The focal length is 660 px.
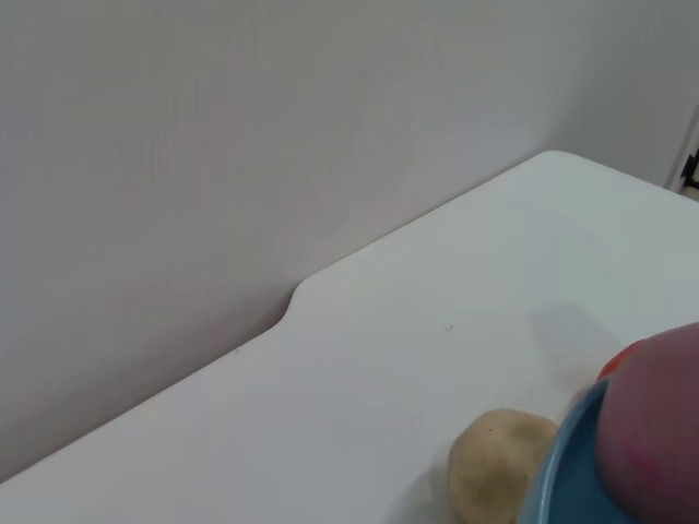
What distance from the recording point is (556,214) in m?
0.585

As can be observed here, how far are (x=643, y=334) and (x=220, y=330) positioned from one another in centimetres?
28.3

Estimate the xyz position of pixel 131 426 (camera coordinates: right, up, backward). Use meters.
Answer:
(-0.109, -0.084, -0.348)

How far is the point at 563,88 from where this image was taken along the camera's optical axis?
0.655 meters

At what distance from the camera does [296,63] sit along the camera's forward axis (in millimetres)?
367

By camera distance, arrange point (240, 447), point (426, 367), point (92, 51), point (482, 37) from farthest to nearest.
point (482, 37) → point (426, 367) → point (240, 447) → point (92, 51)

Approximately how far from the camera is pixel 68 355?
0.337 meters

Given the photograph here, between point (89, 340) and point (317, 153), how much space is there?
17.4cm

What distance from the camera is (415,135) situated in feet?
1.630

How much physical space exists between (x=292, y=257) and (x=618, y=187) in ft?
1.198

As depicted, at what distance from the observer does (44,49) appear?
260 mm

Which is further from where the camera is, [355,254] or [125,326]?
[355,254]

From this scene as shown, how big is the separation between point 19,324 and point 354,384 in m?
0.179

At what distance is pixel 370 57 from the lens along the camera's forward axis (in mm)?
413

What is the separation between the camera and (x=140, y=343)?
0.372 meters

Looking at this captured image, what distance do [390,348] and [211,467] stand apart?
0.449 feet

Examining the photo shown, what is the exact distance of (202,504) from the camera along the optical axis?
31.3 cm

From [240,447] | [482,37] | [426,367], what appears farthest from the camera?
[482,37]

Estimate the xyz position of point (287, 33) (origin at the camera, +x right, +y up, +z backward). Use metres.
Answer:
(-0.029, 0.122, -0.352)

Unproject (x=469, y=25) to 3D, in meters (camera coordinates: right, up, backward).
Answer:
(0.090, 0.171, -0.478)

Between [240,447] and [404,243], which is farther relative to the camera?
[404,243]

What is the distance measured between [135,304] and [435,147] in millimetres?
275
